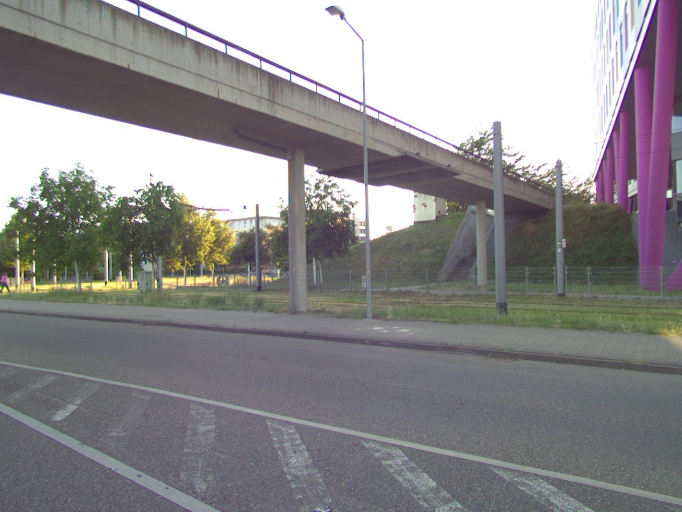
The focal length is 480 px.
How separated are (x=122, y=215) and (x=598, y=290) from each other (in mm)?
24025

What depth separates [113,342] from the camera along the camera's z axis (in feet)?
34.7

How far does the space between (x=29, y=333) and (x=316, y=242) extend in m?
22.7

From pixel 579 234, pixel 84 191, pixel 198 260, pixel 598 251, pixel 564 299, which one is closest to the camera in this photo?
pixel 564 299

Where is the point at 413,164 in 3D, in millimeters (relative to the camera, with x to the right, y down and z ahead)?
(3102, -3862, 21121)

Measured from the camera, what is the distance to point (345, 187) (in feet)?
111

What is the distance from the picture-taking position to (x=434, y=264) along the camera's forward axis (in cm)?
3952

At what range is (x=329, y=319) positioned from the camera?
14.7 m

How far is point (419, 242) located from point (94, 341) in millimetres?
35481

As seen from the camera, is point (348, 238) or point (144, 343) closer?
point (144, 343)

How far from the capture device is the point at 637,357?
27.3 ft

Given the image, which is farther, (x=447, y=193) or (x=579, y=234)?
(x=579, y=234)

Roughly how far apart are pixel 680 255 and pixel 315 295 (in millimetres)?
22528

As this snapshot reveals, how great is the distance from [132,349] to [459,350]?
6594mm

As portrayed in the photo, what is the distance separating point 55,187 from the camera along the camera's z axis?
2730 centimetres

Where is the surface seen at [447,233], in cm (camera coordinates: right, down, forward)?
(935, -189, 4310)

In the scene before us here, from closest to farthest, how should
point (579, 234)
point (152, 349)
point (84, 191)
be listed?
point (152, 349), point (84, 191), point (579, 234)

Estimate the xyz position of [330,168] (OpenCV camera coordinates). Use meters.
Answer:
(-0.49, -3.78, 21.48)

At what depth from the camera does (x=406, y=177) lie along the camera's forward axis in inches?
936

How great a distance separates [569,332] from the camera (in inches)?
438

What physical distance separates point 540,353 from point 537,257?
2844 centimetres

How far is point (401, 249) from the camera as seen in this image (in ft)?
143

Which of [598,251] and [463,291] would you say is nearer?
[463,291]
